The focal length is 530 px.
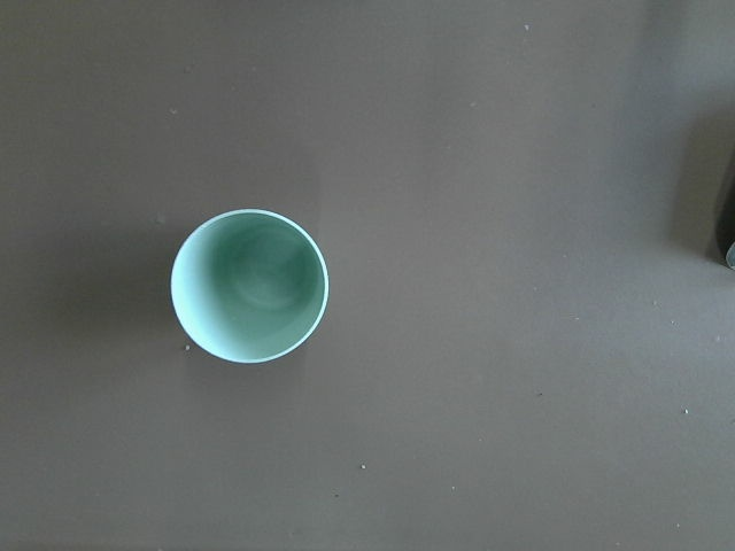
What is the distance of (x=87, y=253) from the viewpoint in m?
0.335

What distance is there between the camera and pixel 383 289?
34.8 centimetres

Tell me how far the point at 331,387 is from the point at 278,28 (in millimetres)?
230

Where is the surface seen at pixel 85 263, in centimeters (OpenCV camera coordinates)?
(-17.9, -0.7, 33.6)

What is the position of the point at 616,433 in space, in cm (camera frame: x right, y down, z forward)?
(17.3, 11.2, 37.1)

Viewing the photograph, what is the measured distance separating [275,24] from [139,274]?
0.580ft

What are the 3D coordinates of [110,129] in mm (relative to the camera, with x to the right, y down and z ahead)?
(-158, -89, 325)

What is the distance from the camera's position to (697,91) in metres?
0.339

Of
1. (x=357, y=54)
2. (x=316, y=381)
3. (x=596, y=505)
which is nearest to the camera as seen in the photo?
(x=357, y=54)

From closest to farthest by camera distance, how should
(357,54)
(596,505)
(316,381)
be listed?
1. (357,54)
2. (316,381)
3. (596,505)

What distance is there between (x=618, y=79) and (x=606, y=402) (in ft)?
0.704

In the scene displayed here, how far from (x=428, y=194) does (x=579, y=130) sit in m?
0.104

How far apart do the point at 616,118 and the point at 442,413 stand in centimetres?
22.4

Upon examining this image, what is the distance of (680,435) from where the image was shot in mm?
374

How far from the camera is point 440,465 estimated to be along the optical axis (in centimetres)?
36.8

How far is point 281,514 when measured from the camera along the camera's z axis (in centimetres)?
36.7

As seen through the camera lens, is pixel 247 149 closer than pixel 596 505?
Yes

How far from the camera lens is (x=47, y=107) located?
0.321 metres

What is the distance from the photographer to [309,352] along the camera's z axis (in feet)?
1.154

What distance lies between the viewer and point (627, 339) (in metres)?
0.361

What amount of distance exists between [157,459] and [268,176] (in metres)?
0.204

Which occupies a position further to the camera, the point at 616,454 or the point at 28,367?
the point at 616,454

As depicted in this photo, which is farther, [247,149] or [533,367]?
[533,367]
